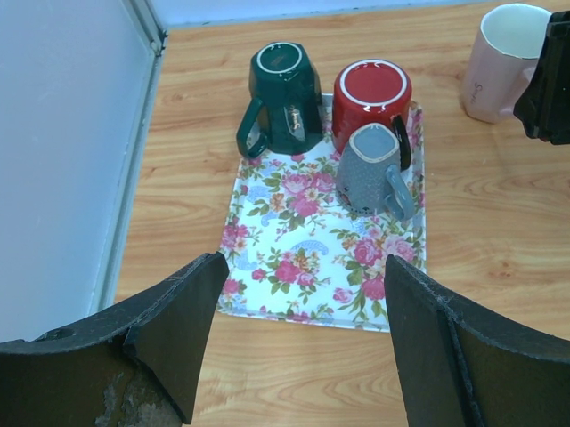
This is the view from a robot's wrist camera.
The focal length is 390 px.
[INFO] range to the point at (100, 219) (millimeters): 495
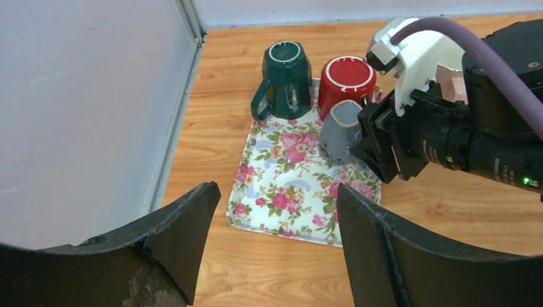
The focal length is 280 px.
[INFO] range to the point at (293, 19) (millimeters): 635
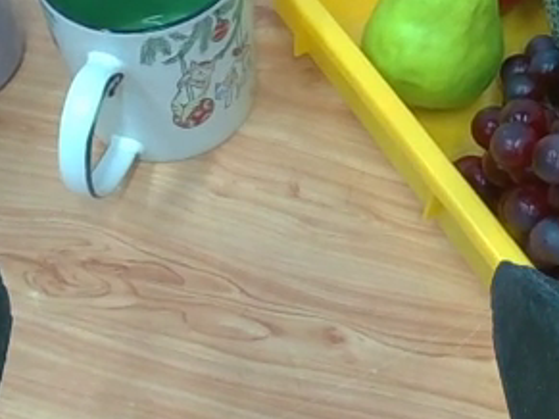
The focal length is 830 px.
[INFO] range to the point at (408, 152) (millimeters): 386
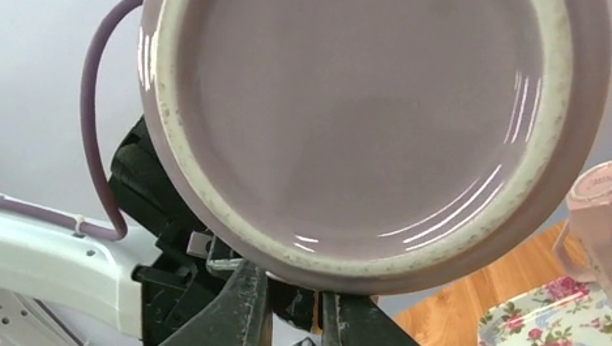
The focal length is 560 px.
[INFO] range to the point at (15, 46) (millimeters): 682
